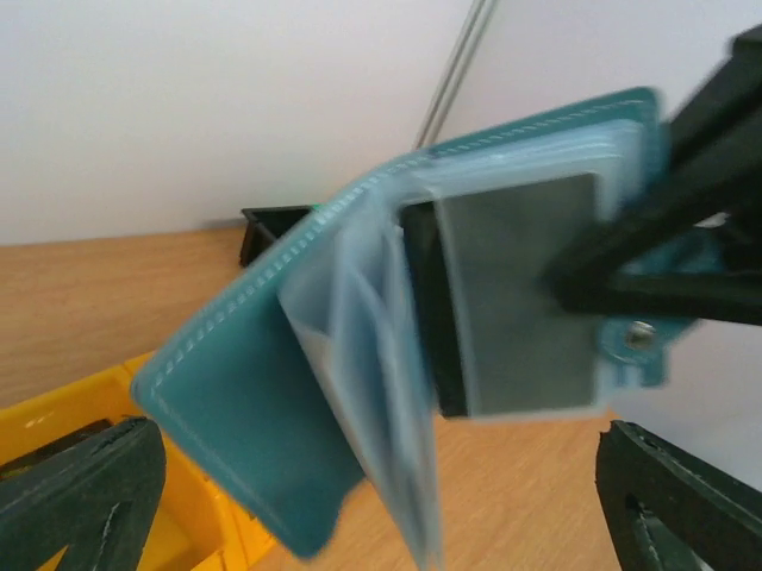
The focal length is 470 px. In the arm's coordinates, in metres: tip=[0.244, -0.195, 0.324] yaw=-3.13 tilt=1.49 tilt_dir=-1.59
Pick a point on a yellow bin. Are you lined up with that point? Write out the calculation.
Yellow bin: at (203, 532)
Spot straight below the gripper: below the image
Error right in the image ≈ -0.034 m
Error up in the image ≈ 0.130 m
Image right, in the arm's axes = (cos(yaw), sin(yaw)) = (cos(-3.13), sin(-3.13)) = (-1.000, -0.012)
Image up, in the arm's axes = (-sin(yaw), cos(yaw)) = (0.012, -1.000)
Move = error right × image right + error up × image up = -0.034 × (-1.000, -0.012) + 0.130 × (0.012, -1.000) = (0.036, -0.130) m
New position = tip + move = (0.244, -0.195) + (0.036, -0.130) = (0.280, -0.325) m
Distance to move = √(0.036² + (-0.130)²) = 0.135 m
Lined up (within 0.02 m)? 0.135 ≥ 0.02, so no
